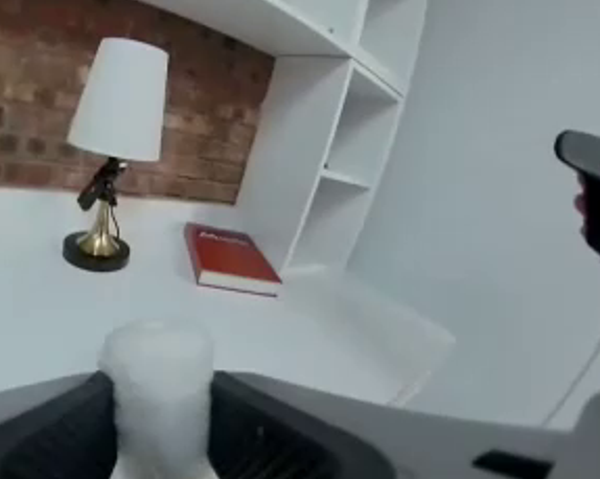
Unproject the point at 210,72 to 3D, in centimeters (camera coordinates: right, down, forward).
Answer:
(-20.0, -42.8, 72.1)

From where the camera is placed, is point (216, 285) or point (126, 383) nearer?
point (126, 383)

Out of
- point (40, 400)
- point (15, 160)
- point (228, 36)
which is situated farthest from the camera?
point (228, 36)

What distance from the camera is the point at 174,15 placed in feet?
1.917

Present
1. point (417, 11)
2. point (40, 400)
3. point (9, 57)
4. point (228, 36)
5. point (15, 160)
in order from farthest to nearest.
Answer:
point (417, 11), point (228, 36), point (15, 160), point (9, 57), point (40, 400)

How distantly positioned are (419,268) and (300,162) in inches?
16.77

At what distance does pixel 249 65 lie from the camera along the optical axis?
0.801m

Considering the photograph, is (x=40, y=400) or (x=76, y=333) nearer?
(x=40, y=400)

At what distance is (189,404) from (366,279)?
90.0cm

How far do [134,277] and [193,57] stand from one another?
0.549m

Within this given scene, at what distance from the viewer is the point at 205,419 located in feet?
0.340

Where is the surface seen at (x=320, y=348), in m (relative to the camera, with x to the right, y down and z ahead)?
(0.042, 0.183, 0.554)

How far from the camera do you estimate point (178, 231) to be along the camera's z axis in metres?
0.740

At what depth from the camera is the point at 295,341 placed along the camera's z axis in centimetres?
54.0

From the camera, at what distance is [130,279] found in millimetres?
483

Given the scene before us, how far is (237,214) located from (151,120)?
18.51 inches

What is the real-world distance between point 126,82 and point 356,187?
0.711 meters

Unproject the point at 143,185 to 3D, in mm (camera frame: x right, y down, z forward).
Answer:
(-382, -137, 712)

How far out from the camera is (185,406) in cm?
9.7

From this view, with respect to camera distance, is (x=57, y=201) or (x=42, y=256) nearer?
(x=42, y=256)

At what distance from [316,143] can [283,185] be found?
0.128 meters

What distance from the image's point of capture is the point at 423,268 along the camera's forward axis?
0.881m

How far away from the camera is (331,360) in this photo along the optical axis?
1.753 ft
